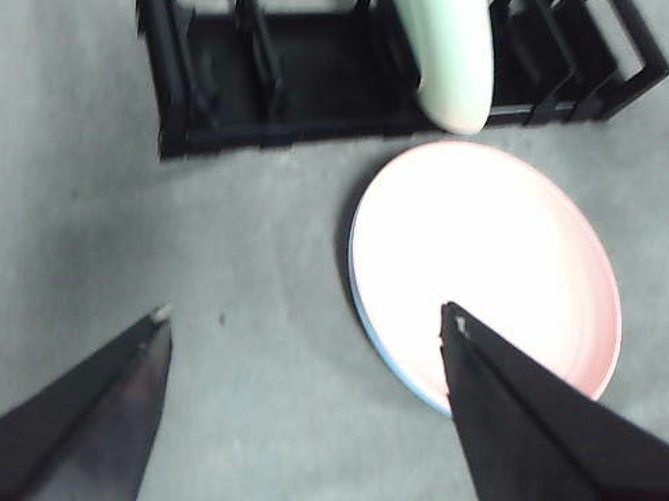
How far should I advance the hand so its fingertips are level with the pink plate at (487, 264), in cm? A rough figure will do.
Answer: Around 30cm to go.
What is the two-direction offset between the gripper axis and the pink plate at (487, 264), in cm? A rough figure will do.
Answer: It's 13cm right and 15cm down in the gripper's frame.
